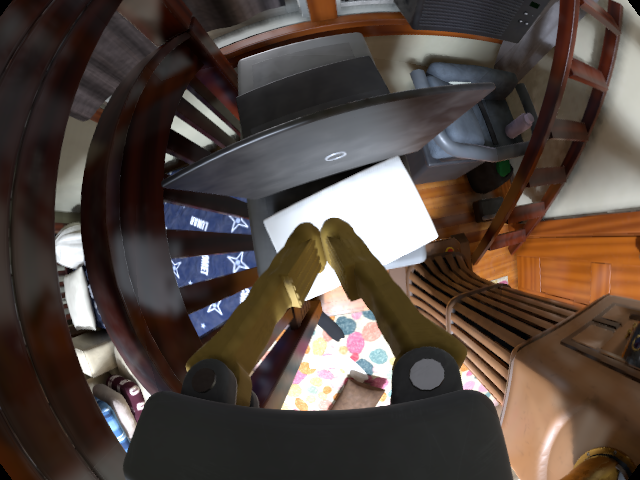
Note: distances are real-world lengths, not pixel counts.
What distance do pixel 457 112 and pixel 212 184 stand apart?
26.1 centimetres

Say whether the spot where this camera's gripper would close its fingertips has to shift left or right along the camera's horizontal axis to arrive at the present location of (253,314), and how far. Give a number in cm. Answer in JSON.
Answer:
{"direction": "left", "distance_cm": 2.8}

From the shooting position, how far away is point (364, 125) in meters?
0.184

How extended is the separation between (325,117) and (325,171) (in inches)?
7.64

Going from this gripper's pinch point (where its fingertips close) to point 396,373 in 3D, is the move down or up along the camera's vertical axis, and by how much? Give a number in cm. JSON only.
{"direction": "down", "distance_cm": 3.3}

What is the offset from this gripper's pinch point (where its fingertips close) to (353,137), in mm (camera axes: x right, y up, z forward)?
(30, 99, 75)

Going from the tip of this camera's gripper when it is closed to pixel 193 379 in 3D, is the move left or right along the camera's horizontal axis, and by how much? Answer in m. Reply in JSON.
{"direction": "left", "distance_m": 0.042}

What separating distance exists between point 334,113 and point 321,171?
0.187 m

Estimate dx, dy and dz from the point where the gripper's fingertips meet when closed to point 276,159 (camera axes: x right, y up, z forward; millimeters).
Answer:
(-44, 77, 76)

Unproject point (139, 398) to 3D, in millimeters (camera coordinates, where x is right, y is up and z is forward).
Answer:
(-1087, -955, 886)

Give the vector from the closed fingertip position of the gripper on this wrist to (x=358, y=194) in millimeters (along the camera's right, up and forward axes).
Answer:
(58, 71, 223)

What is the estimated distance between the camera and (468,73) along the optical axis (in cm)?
52.3

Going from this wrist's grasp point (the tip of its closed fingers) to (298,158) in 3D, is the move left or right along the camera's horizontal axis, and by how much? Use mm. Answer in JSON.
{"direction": "left", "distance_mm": 25}

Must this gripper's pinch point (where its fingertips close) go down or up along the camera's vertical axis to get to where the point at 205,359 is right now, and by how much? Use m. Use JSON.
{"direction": "down", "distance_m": 0.039}

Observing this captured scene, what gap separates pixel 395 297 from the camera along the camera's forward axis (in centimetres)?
7.6

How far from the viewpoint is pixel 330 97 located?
389mm

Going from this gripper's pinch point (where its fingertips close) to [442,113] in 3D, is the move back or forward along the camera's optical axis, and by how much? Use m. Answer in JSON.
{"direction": "forward", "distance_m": 0.050}

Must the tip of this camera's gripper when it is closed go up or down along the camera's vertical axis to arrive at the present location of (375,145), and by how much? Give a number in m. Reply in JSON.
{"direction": "up", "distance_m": 0.114}

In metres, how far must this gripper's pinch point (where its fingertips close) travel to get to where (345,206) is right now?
0.235

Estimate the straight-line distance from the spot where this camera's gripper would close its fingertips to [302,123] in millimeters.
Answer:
84
